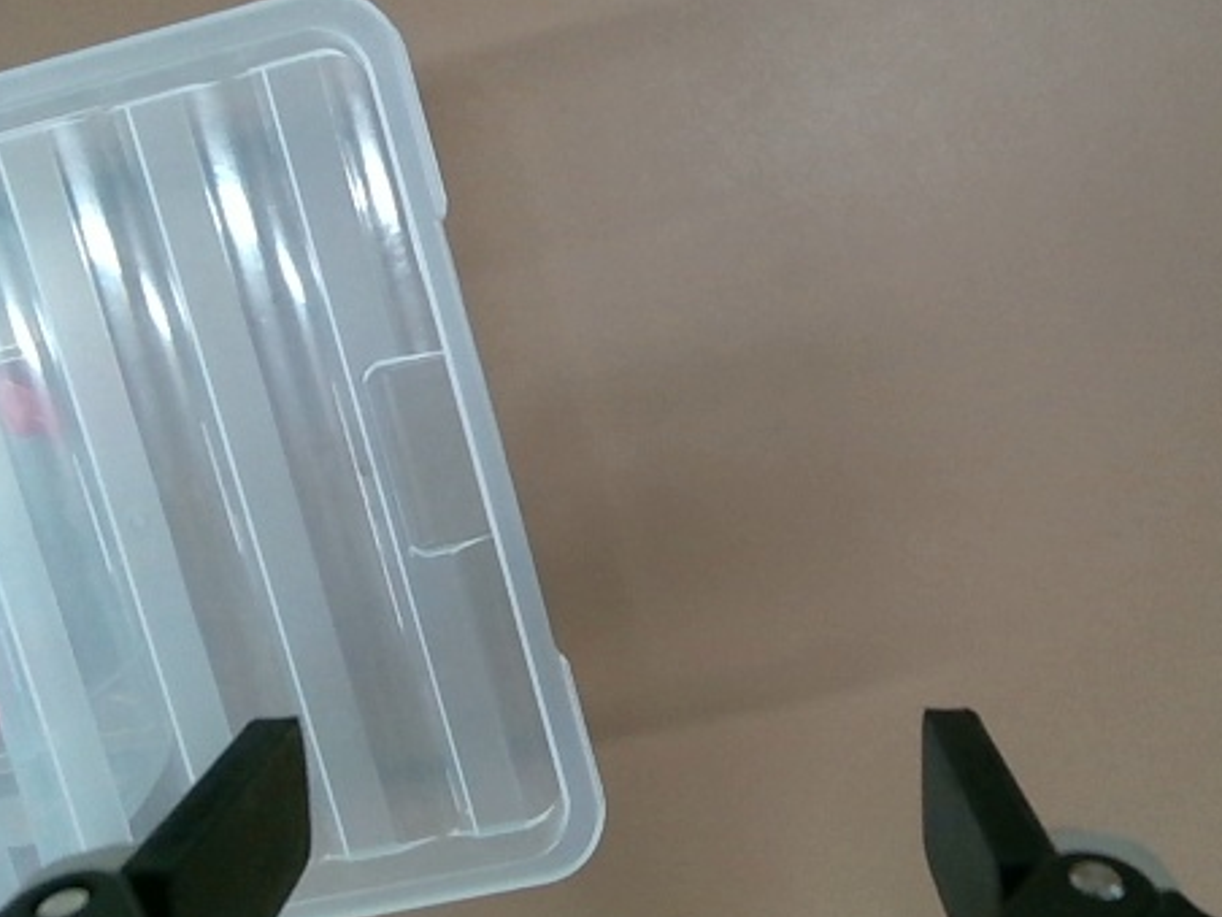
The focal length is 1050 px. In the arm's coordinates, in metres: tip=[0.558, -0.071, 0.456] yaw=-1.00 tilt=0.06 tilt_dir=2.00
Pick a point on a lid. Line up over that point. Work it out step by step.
Lid: pixel (166, 482)
Going straight down, the gripper lands at: (707, 371)
Gap right in the picture ~ -0.259 m
Gap up in the picture ~ -0.038 m
Picture right, in the arm's axes = (cos(yaw), sin(yaw)) = (cos(-1.00), sin(-1.00)) = (0.540, -0.841)
Picture up, in the arm's axes = (-sin(yaw), cos(yaw)) = (0.841, 0.540)
Move = gap right * picture right + gap up * picture up = -0.259 * (0.540, -0.841) + (-0.038) * (0.841, 0.540) = (-0.172, 0.197) m
New position = tip + move = (0.558, -0.071) + (-0.172, 0.197) = (0.386, 0.126) m
Distance to move = sqrt((-0.172)**2 + 0.197**2) = 0.262 m
Lined up to begin with (within 0.02 m)? 0.262 >= 0.02, so no
